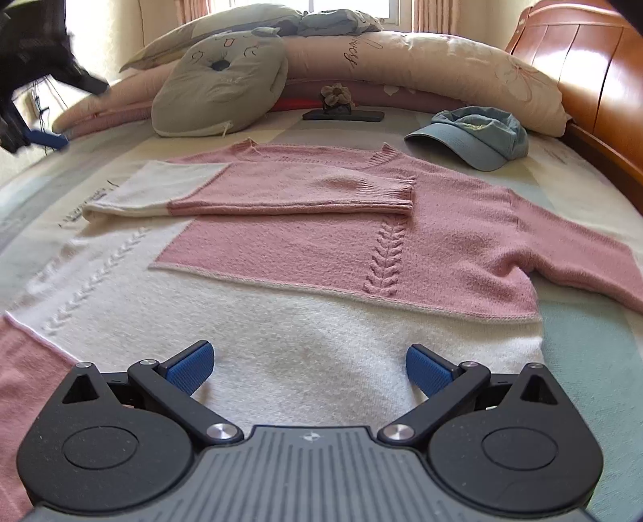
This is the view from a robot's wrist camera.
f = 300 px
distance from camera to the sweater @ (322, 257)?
Approximately 20.7cm
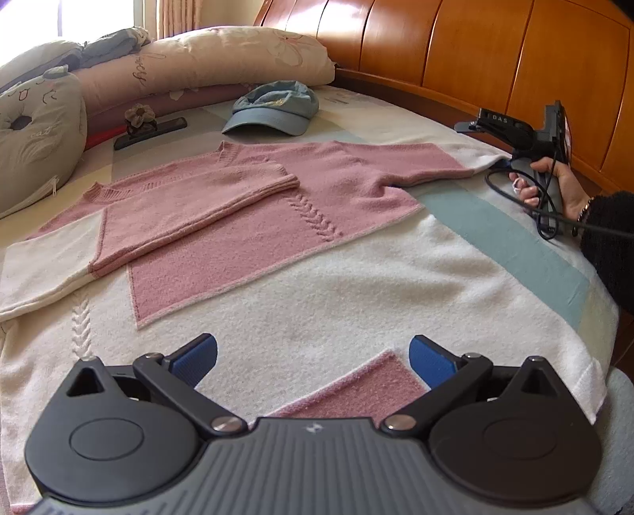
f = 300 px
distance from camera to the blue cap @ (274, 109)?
Approximately 47.3cm
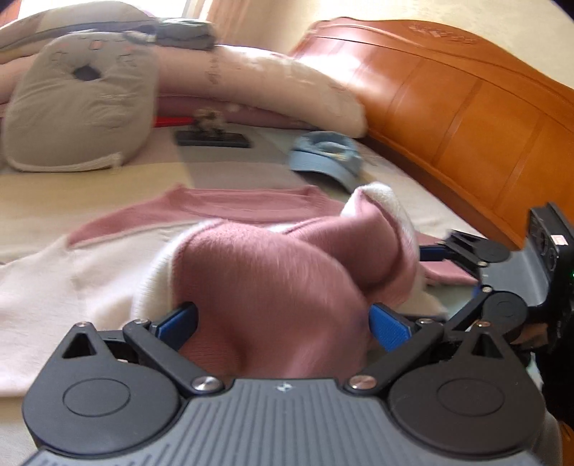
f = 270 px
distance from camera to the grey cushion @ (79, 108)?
Approximately 28.7cm
